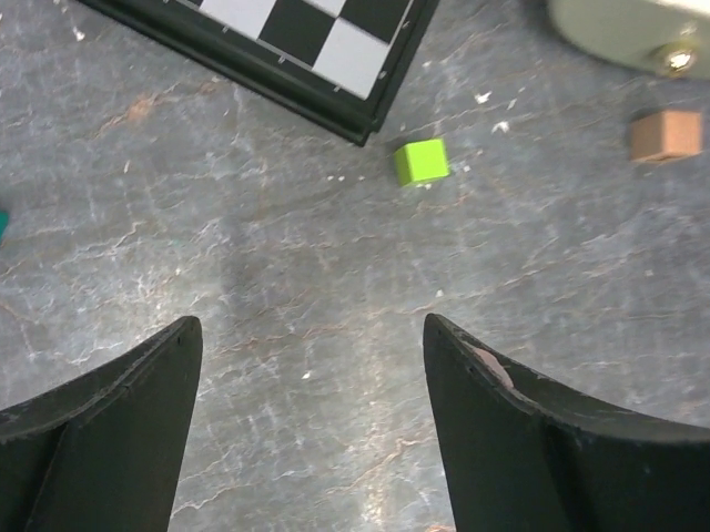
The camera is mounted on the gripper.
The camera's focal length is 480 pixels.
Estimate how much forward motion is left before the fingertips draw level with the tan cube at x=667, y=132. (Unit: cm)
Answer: 19.7 cm
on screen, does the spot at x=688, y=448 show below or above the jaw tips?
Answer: below
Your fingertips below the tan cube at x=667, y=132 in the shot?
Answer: yes
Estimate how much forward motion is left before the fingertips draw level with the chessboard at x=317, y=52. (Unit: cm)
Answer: 19.3 cm
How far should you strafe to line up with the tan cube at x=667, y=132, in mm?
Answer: 244 mm right
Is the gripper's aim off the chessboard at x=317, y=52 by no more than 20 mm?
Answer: yes
